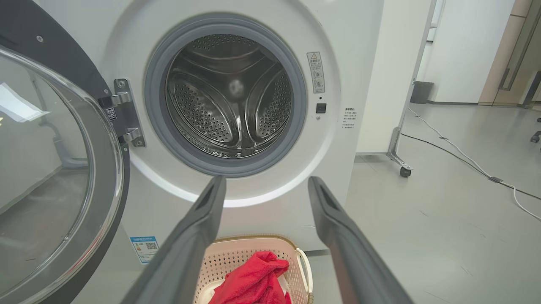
depth at pixel x=473, y=97 (cm): 275.2
farther from lens, pixel x=276, y=166 or the grey seal seen at x=154, y=105: pixel x=276, y=166
pixel x=164, y=20 distance from viewpoint (cm): 32.8
